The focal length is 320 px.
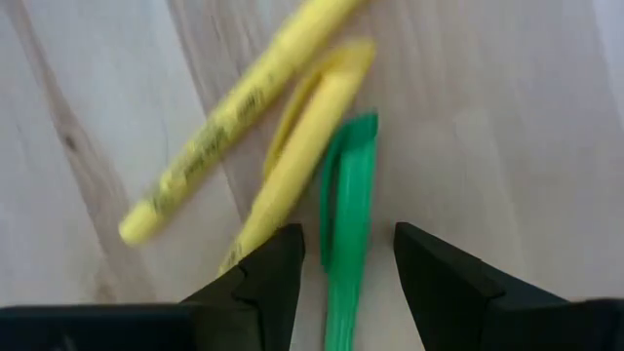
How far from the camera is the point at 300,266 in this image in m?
0.100

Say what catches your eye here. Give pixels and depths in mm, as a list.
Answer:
- green marker (347, 229): 98 mm

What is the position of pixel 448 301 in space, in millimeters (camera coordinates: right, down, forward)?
(30, 28, 70)

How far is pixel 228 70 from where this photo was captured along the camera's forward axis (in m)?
0.101

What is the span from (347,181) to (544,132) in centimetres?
7.3

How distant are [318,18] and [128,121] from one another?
68 millimetres

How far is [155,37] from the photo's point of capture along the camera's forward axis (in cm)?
9.9

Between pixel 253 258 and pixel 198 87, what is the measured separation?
59 millimetres

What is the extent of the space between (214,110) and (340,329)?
3.24 inches

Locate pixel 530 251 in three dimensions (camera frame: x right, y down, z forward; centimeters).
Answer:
(7.7, 2.6, 11.2)

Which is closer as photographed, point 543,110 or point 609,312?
point 609,312

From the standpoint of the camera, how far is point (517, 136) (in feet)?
0.356

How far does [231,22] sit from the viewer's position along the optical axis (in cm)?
10.0

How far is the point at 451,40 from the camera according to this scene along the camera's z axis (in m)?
0.105

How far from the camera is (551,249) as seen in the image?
4.41 inches

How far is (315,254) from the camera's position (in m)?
0.106
